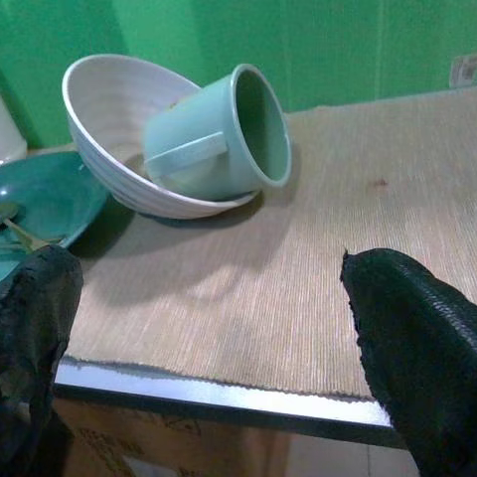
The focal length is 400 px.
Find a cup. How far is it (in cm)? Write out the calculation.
Position in the image: (219, 146)
Opposite edges: (203, 89), (227, 197)
Size in the image = sqrt((227 - 203)^2 + (197 - 89)^2) = 111 px
Real size: about 7.3 cm
Distance = focal length * real size / size in the image = 400 * 7.3 / 111 = 26.3 cm
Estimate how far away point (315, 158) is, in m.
0.34
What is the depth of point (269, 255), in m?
0.26
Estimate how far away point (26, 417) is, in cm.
6.7
